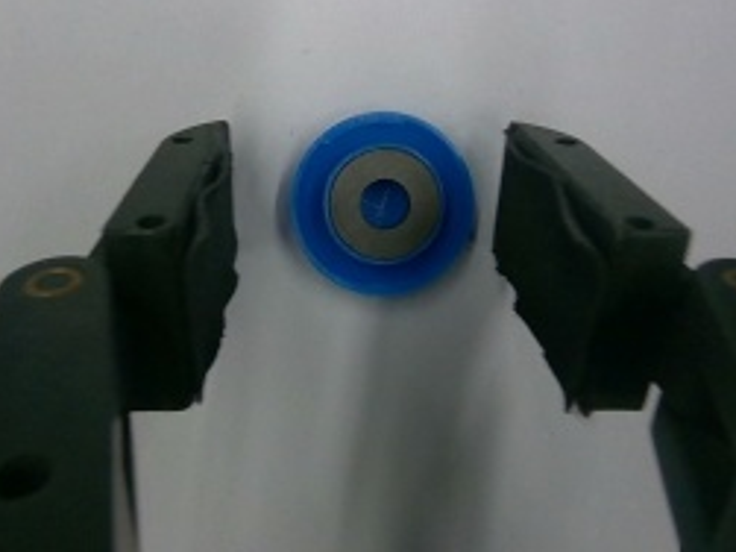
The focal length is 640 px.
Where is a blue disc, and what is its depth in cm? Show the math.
Position in the image: (382, 204)
Endpoints: (291, 204), (473, 204)
Size in the image = 473 - 291 = 182 px
True size ≈ 2.9 cm
Distance = focal length · true size / size in the image = 640 · 2.9 / 182 = 10.2 cm
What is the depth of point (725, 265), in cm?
6.4
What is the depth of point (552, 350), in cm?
7.5
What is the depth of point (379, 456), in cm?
11.0
